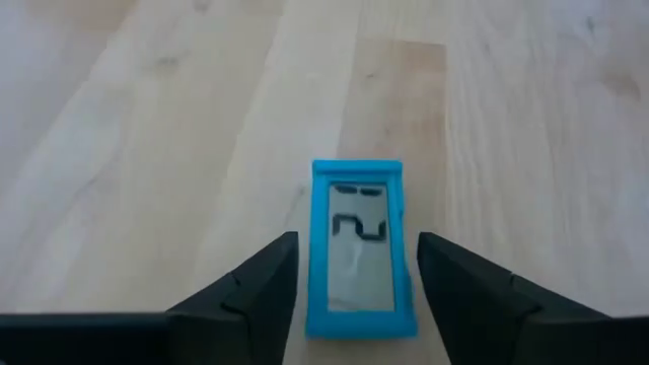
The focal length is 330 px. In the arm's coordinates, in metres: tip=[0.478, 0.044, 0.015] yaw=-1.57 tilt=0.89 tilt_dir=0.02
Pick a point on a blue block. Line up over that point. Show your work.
Blue block: at (362, 248)
Where the gripper would land: (357, 243)
Error right in the picture ≈ 0.002 m
Error up in the picture ≈ -0.002 m
Picture right, in the arm's axes = (cos(yaw), sin(yaw)) = (cos(-1.57), sin(-1.57)) = (0.001, -1.000)
Picture up, in the arm's axes = (-sin(yaw), cos(yaw)) = (1.000, 0.001)
Move = error right · picture right + error up · picture up = 0.002 · (0.001, -1.000) + (-0.002) · (1.000, 0.001) = (-0.002, -0.002) m
New position = tip + move = (0.478, 0.044) + (-0.002, -0.002) = (0.476, 0.042) m
Distance to move = √((-0.002)² + (-0.002)²) = 0.003 m
Lined up to begin with (within 0.02 m)? 0.003 < 0.02, so yes
